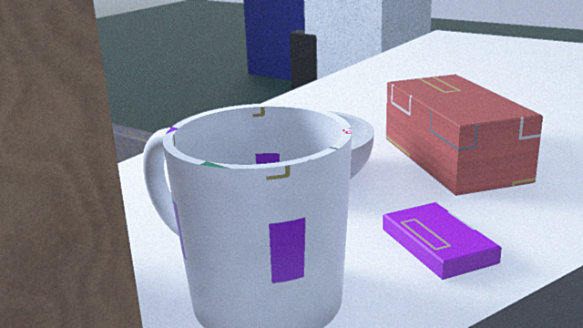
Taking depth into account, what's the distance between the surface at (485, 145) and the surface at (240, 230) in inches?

approximately 7 in

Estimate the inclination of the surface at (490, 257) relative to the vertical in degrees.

approximately 0°

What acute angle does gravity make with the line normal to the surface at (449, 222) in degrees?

approximately 0°

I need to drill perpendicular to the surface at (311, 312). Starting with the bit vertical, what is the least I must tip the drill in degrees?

approximately 86°

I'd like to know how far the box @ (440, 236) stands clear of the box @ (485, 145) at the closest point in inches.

approximately 1 in

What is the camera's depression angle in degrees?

approximately 23°

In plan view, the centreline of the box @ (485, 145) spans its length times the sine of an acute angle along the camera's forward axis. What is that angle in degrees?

approximately 74°

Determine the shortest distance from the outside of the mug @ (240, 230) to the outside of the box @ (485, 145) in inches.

approximately 4 in

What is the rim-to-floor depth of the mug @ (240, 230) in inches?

approximately 3 in

